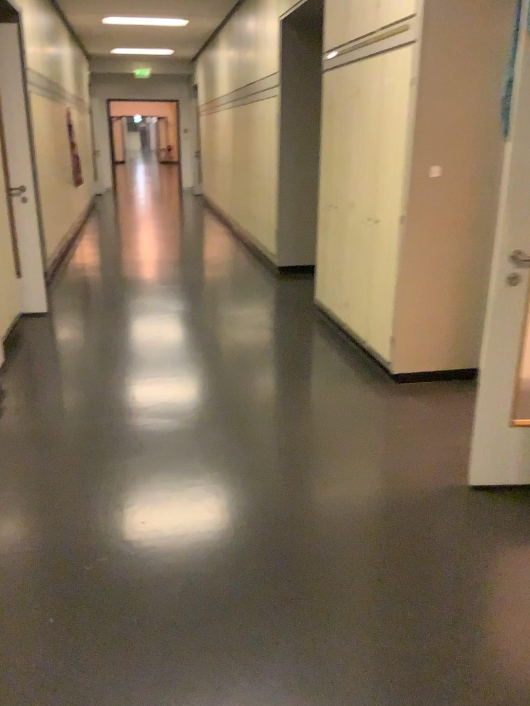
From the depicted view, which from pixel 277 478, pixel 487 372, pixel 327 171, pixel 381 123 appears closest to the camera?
pixel 487 372

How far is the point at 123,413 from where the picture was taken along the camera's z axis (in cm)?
332

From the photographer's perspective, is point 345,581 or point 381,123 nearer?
point 345,581

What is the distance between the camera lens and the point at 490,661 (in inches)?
70.4

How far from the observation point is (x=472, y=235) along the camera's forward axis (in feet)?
11.6

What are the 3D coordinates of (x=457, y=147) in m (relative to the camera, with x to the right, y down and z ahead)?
(1.03, -1.10, 3.33)

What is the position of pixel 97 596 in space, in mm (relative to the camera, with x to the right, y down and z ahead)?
(-535, 775, 2017)

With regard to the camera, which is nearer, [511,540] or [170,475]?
[511,540]

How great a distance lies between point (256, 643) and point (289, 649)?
10 centimetres

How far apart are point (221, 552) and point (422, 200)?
216cm

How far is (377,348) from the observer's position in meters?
3.84

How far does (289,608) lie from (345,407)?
1544 millimetres

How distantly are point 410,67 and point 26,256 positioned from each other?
2.95 meters

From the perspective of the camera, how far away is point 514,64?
7.24ft

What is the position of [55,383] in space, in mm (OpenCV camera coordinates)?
(-1223, 180, 3669)

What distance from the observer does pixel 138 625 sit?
6.24ft

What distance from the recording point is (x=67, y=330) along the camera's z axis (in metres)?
4.63

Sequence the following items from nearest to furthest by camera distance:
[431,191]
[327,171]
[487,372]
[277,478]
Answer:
[487,372] → [277,478] → [431,191] → [327,171]

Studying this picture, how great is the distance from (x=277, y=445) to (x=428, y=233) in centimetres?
146

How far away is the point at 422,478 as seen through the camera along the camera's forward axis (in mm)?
2704

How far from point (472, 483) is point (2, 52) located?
3905mm

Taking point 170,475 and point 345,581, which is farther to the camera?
point 170,475

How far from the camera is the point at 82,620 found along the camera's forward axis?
1.92m
